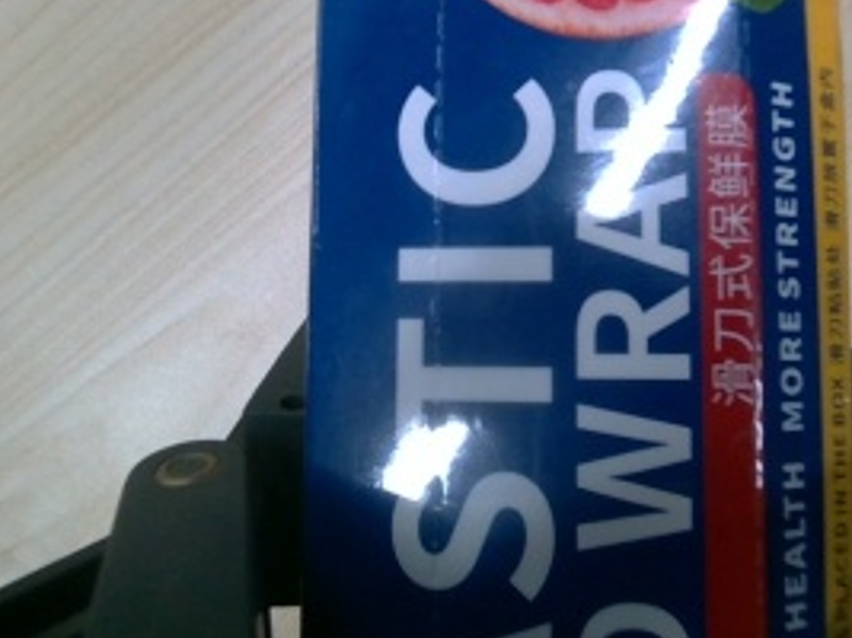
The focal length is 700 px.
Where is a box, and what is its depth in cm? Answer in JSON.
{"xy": [582, 502], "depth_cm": 6.7}
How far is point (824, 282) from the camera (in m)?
0.069
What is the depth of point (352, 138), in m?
0.070
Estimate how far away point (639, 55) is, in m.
0.070
